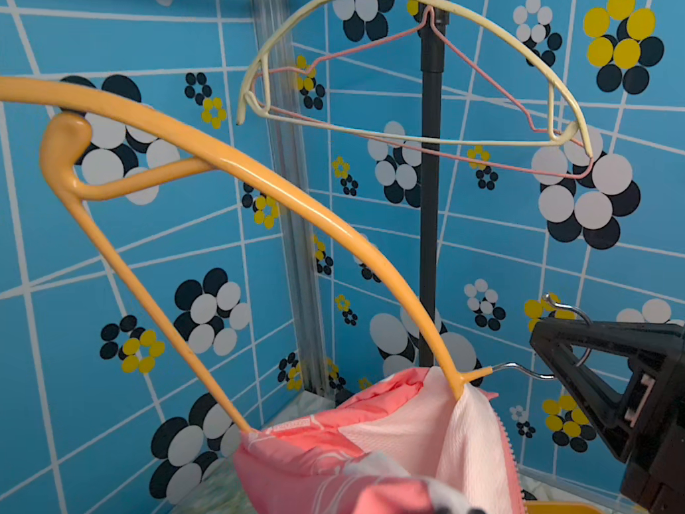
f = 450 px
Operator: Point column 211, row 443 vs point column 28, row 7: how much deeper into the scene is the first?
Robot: 10.6 in.
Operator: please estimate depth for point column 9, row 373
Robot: 21.5 in.
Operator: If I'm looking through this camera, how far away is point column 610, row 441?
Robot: 8.1 in.
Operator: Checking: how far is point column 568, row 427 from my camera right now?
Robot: 24.8 in.
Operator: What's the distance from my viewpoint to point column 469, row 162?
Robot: 23.3 in.
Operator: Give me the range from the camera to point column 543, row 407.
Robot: 25.5 in.
